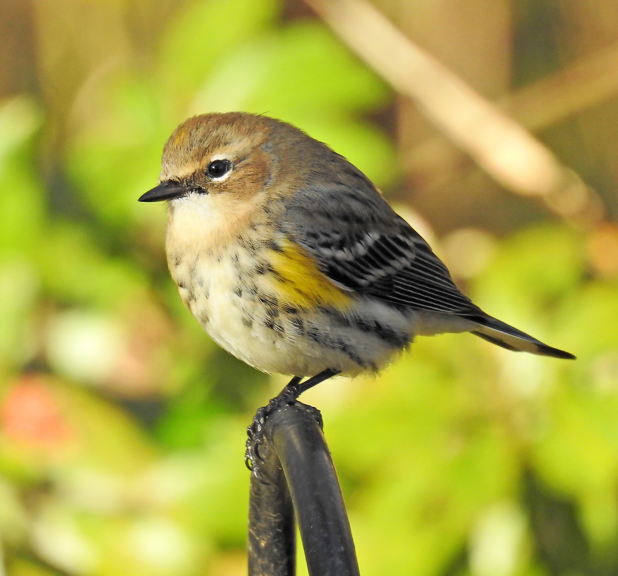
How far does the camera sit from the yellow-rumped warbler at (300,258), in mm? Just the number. 305
